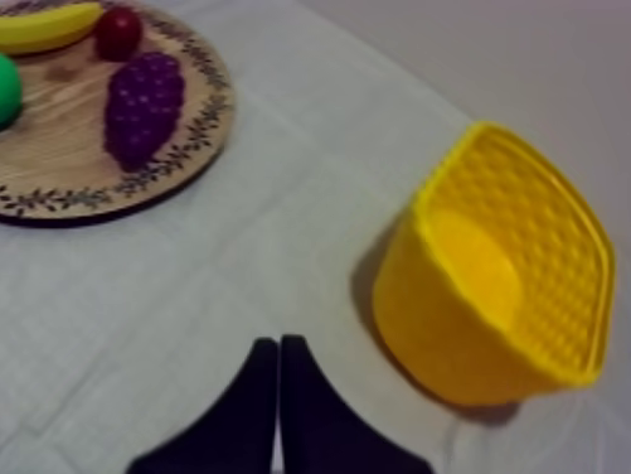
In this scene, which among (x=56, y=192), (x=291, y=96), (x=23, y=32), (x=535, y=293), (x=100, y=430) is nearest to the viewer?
(x=100, y=430)

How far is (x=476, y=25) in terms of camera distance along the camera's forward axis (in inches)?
21.26

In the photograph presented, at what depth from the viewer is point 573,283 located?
1.318 feet

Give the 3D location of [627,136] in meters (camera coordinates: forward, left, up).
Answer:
(0.526, -0.401, 0.128)

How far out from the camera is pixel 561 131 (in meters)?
0.565

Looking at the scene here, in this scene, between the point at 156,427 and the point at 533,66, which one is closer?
the point at 156,427

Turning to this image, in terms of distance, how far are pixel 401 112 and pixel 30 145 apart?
387mm

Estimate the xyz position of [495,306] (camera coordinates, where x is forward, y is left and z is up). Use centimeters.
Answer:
(42.9, -16.7, -6.4)

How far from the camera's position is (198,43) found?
17.74 inches

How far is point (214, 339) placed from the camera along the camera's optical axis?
0.306 meters

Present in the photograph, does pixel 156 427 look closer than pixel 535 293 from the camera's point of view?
Yes

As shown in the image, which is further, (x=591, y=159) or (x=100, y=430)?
(x=591, y=159)

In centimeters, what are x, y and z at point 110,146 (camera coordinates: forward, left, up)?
(33.7, 15.2, 6.7)

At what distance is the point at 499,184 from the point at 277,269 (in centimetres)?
22.8

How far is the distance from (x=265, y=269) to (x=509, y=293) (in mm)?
244

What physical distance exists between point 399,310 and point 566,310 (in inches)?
6.99

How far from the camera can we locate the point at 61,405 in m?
0.241

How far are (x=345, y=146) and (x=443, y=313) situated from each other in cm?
22.7

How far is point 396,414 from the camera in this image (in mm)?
330

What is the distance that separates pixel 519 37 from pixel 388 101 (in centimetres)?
18.9

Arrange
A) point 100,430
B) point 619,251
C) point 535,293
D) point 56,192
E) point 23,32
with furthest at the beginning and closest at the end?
point 619,251
point 535,293
point 23,32
point 56,192
point 100,430

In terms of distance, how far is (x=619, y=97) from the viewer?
0.507 meters

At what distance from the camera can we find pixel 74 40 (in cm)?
39.8
